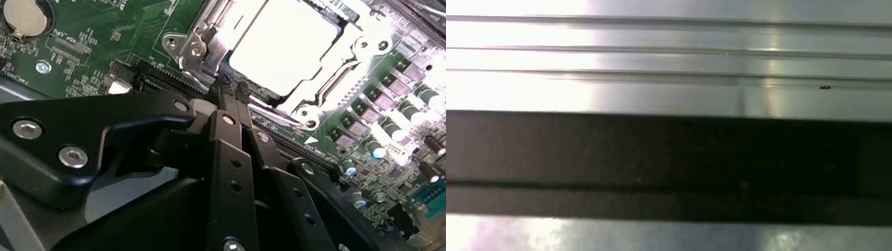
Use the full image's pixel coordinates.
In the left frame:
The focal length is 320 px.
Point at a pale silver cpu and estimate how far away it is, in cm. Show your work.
Position in the image: (283, 41)
Endpoints: (259, 84), (310, 8)
Span in the image = sqrt((310 - 259)**2 + (84 - 8)**2) = 92 px
Actual span ~ 4.4 cm
Depth = focal length * actual span / span in the image = 320 * 4.4 / 92 = 15.3 cm
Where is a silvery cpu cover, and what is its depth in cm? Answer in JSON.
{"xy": [210, 25], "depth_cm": 15.2}
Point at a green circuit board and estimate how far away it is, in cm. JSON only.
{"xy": [106, 1], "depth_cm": 15.2}
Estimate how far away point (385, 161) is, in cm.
20.4
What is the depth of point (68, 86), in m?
0.175
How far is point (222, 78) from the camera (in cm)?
16.3
